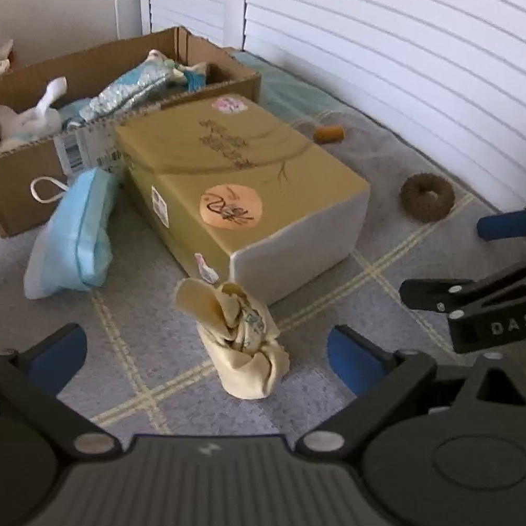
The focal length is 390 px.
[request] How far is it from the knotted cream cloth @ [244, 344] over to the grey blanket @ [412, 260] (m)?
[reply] Somewhere around 0.139 meters.
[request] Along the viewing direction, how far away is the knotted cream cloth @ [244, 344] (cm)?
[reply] 16.6 centimeters from the camera.
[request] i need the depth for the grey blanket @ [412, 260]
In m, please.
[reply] I'd say 0.233 meters.
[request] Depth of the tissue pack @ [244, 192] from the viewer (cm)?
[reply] 18.8 centimeters.
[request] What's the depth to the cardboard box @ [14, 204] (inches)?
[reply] I'd say 9.2 inches.
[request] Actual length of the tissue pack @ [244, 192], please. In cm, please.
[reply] About 15.5 centimeters, I think.
